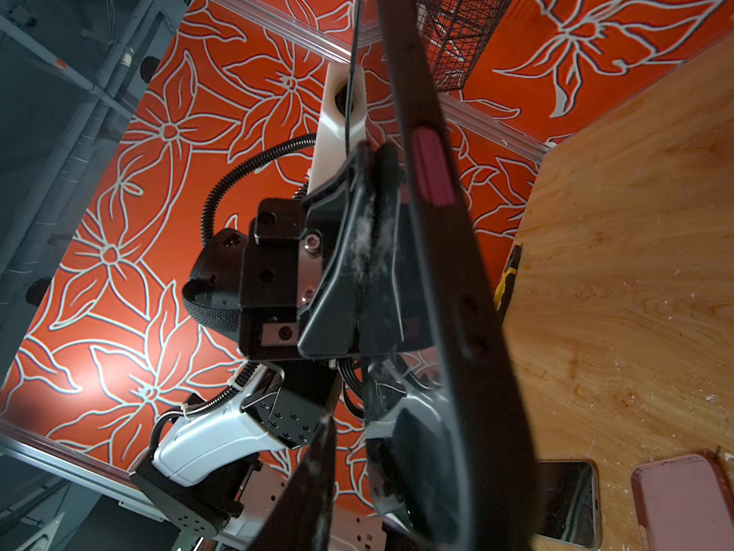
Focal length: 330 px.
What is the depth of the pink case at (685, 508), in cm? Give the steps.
Real span ≈ 7.8 cm
Edges: (637, 519), (733, 499)
Span in pixels = √((733 − 637)² + (519 − 499)²) = 98 px
Depth = focal length × real span / span in pixels = 330 × 7.8 / 98 = 26.3 cm
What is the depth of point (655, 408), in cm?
31.3
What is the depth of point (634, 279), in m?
0.397
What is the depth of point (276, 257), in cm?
14.7
